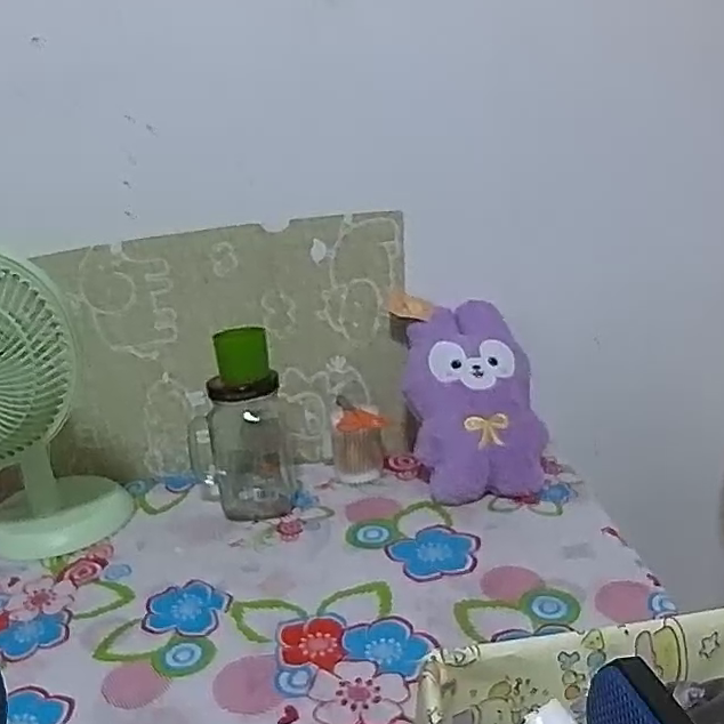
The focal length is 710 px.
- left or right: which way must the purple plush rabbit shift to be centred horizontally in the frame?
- Left.
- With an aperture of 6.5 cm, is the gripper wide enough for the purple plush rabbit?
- No.
